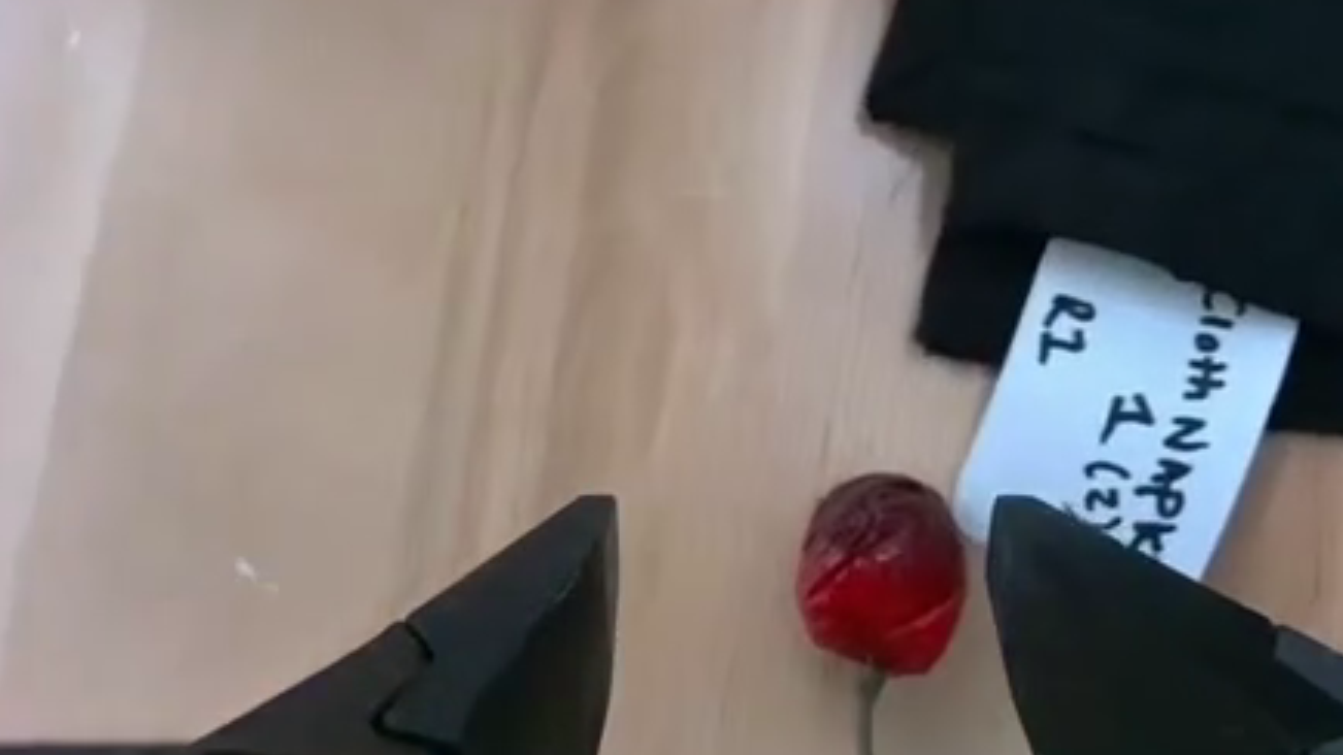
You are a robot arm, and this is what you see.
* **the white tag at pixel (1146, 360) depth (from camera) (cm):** 13
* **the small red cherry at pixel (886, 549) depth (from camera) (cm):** 12
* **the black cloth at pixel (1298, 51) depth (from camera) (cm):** 13
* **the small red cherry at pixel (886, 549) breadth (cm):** 2
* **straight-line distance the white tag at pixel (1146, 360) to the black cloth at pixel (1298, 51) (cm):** 5
